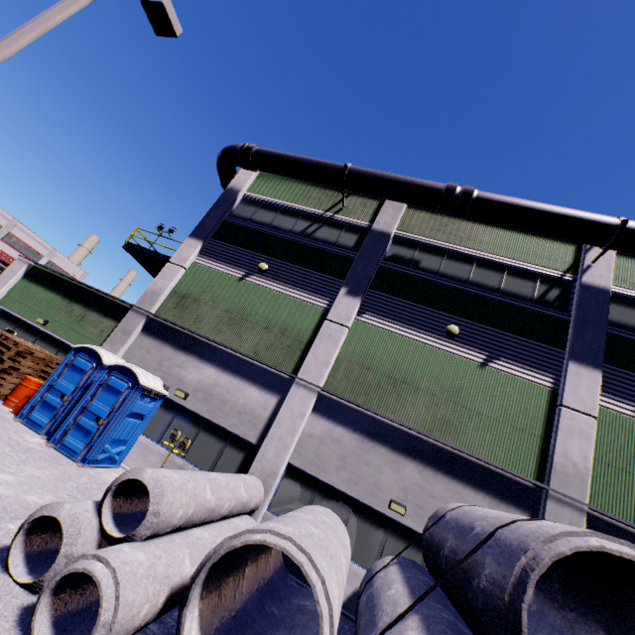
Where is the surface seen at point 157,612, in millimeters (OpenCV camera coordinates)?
(-2190, 4035, 4340)

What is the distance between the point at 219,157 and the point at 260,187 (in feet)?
8.01

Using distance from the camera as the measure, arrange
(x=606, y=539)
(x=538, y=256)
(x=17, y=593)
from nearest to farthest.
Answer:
(x=606, y=539), (x=17, y=593), (x=538, y=256)

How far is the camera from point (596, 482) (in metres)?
8.90

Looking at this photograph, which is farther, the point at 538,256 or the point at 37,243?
the point at 37,243

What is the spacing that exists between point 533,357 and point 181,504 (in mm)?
11101

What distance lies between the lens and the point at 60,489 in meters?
7.12

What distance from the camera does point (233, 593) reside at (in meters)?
5.56

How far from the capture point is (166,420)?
1149 centimetres

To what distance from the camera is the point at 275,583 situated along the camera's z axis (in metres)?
7.50

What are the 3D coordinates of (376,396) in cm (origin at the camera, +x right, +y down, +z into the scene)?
(200, 268, 1078)

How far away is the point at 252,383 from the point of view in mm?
11570

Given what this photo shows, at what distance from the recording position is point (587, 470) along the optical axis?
8883 millimetres

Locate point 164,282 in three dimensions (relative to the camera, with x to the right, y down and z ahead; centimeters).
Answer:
(-678, -156, 1404)

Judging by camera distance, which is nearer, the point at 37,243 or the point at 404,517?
the point at 404,517

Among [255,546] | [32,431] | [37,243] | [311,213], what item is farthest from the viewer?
[37,243]

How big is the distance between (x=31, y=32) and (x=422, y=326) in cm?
1198

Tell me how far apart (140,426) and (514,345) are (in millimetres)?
12996

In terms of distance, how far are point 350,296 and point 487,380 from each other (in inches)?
220

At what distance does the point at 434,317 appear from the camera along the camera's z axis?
1181 cm

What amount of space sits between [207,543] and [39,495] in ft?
12.3

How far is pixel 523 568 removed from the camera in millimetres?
3480

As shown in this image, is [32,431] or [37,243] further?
[37,243]
